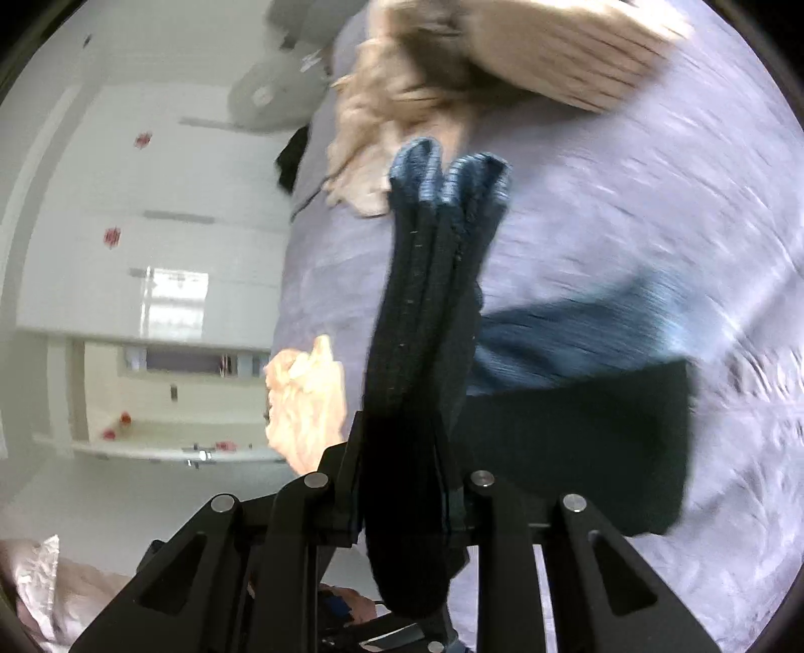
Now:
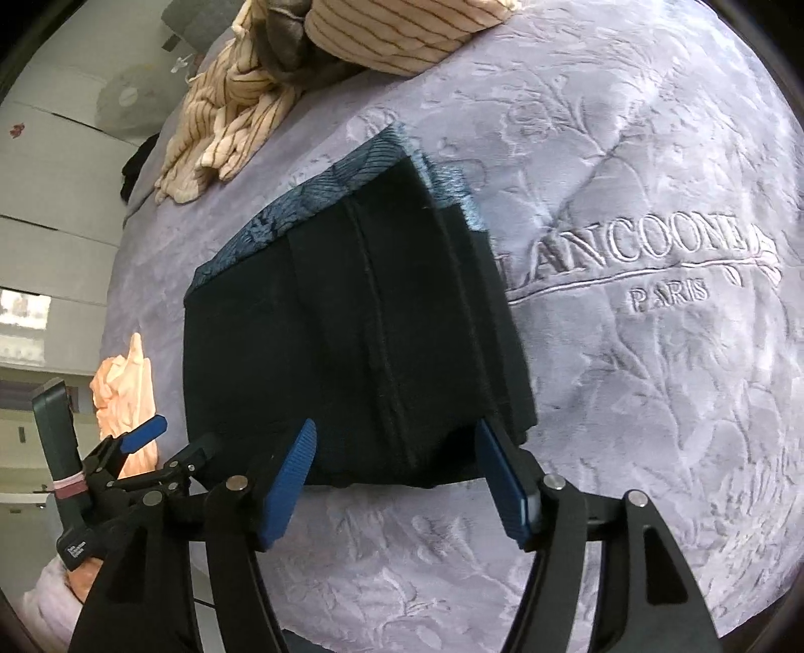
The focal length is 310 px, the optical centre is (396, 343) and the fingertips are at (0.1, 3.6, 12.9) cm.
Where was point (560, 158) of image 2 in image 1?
[758, 269]
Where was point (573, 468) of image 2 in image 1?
[691, 560]
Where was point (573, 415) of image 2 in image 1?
[707, 517]
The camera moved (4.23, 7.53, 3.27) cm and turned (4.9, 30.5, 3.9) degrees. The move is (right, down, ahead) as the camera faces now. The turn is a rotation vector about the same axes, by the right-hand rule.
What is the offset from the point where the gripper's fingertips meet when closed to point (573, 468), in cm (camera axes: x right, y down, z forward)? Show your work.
Same point in image 1: (691, 560)
Lens distortion: too large to triangulate
Estimated depth ~ 13.5 cm
Right of the camera ~ 9.4 cm
Down from the camera ~ 6.6 cm
Offset = (right, down, depth) - fingertips = (9.4, 6.6, 13.5) - (0.1, 3.6, 12.9) = (9.3, 3.0, 0.6) cm
Would the fingertips close on that exact spot? no
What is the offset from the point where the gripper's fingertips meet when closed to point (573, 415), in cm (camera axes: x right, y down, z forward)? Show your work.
Same point in image 1: (707, 517)
Lens distortion: too large to triangulate
Estimated depth ~ 14.6 cm
Right of the camera ~ 9.7 cm
Down from the camera ~ 3.9 cm
Offset = (right, down, depth) - fingertips = (9.7, 3.9, 14.6) - (0.1, 3.6, 12.9) = (9.6, 0.3, 1.7) cm
Would the fingertips close on that exact spot? no
